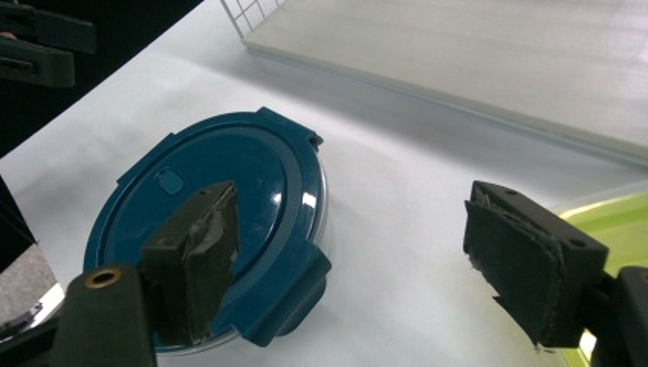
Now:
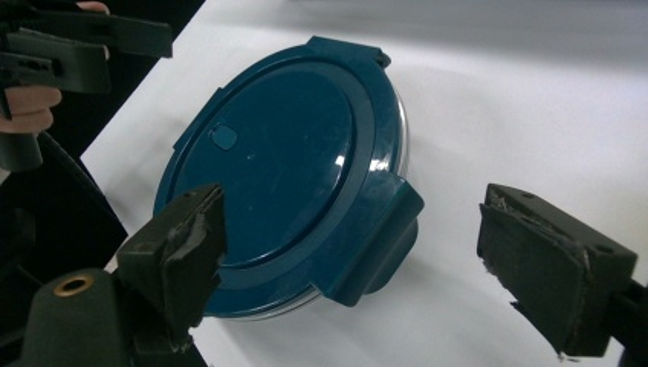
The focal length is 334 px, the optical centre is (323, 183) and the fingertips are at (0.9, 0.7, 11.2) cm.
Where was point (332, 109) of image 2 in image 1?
[269, 176]
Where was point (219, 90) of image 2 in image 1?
[171, 135]
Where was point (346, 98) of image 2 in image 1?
[281, 170]
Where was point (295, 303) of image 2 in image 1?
[215, 342]
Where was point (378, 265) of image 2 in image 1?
[289, 313]
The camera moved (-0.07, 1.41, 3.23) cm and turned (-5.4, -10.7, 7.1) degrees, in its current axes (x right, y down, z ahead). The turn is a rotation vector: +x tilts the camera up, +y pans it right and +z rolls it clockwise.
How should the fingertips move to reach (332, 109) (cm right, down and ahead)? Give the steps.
Same point in image 1: (269, 176)
Lens distortion: small
With the camera's turn undone = (269, 176) rotated by (5.4, 10.7, -7.1) degrees = (329, 147)
Shift in y = 147 - 109 = 38 px
Pixels from centre = 147 - 183 = -36 px
Depth = (focal length * move down - pixels from centre * move ahead) / shift = (334 * 1.41 - (-36) * 3.23) / 38 = (470.94 - (-116.28)) / 38 = 587.22 / 38 = 15.5 cm
Right of the camera = (x - centre x) * depth / focal length = (332 - 323) * 15.5 / 334 = 0.4 cm
Down from the camera = (y - centre y) * depth / focal length = (109 - 183) * 15.5 / 334 = -3.4 cm
From the fingertips = (right, down, depth) - fingertips = (0.4, -3.4, 15.5) - (0.9, 0.7, 11.2) = (-0.5, -4.1, 4.3) cm
Between the fingers? no
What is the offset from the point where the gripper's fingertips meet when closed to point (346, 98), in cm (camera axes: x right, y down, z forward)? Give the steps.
Same point in image 1: (281, 170)
Lens distortion: small
With the camera's turn undone = (281, 170) rotated by (5.4, 10.7, -7.1) degrees = (340, 140)
Shift in y = 140 - 98 = 42 px
Pixels from centre = 140 - 183 = -43 px
Depth = (focal length * move down - pixels from centre * move ahead) / shift = (334 * 1.41 - (-43) * 3.23) / 42 = (470.94 - (-138.89)) / 42 = 609.83 / 42 = 14.5 cm
Right of the camera = (x - centre x) * depth / focal length = (346 - 323) * 14.5 / 334 = 1.0 cm
Down from the camera = (y - centre y) * depth / focal length = (98 - 183) * 14.5 / 334 = -3.7 cm
From the fingertips = (right, down, depth) - fingertips = (1.0, -3.7, 14.5) - (0.9, 0.7, 11.2) = (0.1, -4.4, 3.3) cm
Between the fingers? no
